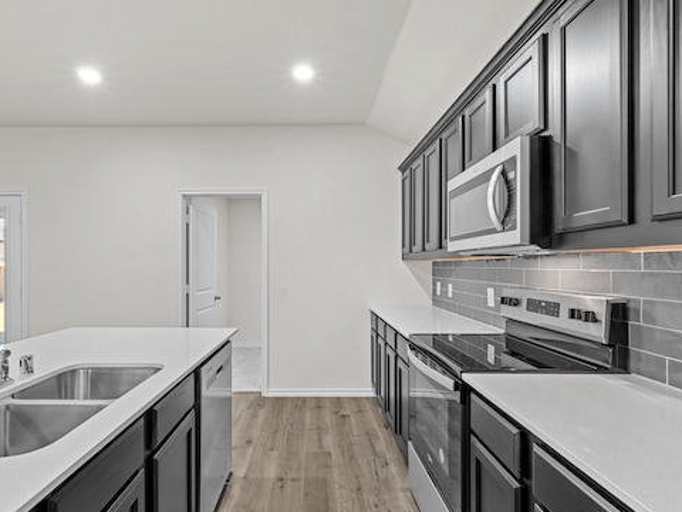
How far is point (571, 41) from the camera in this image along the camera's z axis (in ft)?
5.09

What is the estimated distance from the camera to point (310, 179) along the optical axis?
4635mm

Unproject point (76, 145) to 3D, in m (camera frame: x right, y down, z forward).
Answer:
(-2.62, -1.09, 4.59)

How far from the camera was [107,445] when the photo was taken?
1.17 m

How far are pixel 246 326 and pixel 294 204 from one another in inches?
128

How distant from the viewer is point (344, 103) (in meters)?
4.08

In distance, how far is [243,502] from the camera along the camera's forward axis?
8.34ft

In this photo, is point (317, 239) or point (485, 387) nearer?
point (485, 387)

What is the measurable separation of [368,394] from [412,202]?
189 centimetres

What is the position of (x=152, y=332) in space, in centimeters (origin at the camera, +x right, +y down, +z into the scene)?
(-109, 44, 271)

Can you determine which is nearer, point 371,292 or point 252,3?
point 252,3

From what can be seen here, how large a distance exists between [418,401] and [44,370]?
5.52 ft

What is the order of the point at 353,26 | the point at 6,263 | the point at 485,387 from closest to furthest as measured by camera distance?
the point at 485,387, the point at 353,26, the point at 6,263

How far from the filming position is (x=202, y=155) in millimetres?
4620

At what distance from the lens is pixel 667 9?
3.74 ft

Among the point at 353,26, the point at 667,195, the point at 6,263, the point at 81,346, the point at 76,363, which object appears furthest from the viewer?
the point at 6,263

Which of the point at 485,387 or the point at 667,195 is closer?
the point at 667,195

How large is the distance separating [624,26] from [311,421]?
3367mm

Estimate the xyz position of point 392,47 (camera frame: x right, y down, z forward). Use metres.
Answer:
(0.33, -1.35, 3.12)

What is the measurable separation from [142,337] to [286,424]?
1688mm

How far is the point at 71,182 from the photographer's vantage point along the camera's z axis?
15.0ft

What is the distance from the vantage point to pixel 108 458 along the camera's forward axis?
3.81ft

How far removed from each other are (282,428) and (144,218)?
95.4 inches
